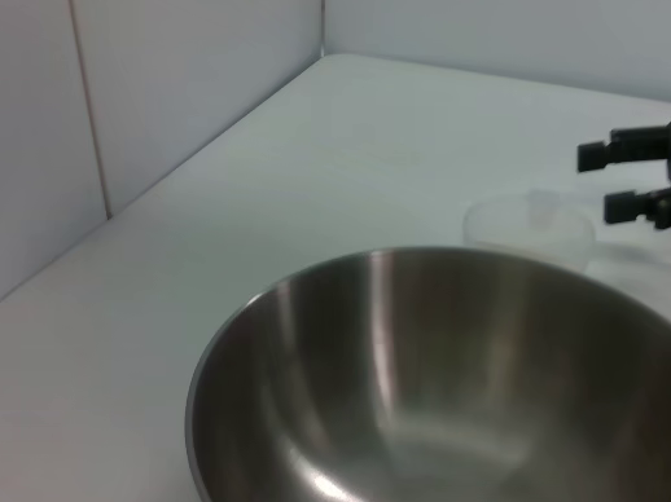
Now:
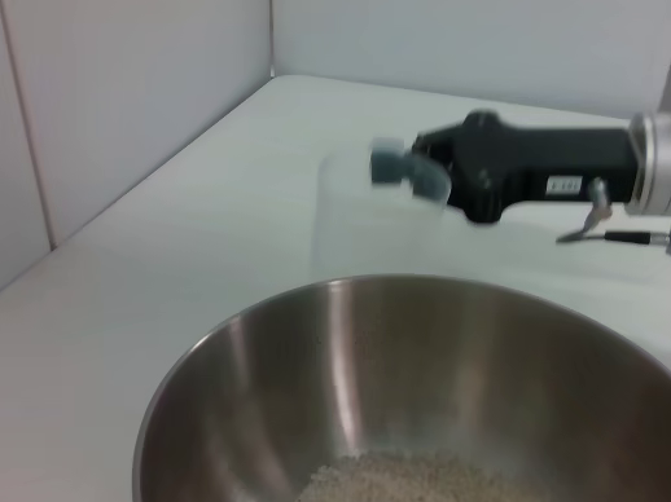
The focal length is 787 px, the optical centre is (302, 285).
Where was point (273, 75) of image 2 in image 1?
[323, 54]
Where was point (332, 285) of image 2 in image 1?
[373, 255]
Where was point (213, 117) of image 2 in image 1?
[263, 95]
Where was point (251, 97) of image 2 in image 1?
[301, 77]
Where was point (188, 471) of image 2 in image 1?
[235, 420]
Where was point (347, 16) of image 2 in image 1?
out of view
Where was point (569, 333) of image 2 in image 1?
[598, 309]
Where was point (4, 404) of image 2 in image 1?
[65, 356]
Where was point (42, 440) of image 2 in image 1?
[99, 390]
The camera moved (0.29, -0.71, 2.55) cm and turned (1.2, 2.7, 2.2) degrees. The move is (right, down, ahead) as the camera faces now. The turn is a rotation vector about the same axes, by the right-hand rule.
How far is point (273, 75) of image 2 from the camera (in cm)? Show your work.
In image 1: (323, 54)
Lens distortion: small
With the camera's turn undone = (323, 54) rotated by (-1.2, -2.7, -2.2) degrees = (277, 72)
Shift in x = 277 - 273 = 4 px, too small to triangulate
Estimated depth ~ 87.3 cm
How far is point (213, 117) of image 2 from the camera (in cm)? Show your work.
In image 1: (263, 95)
Lens distortion: small
With the camera's turn undone = (263, 95) rotated by (-1.2, -2.7, -2.2) degrees = (219, 114)
Shift in x = 219 - 213 = 6 px, too small to triangulate
Estimated depth ~ 76.1 cm
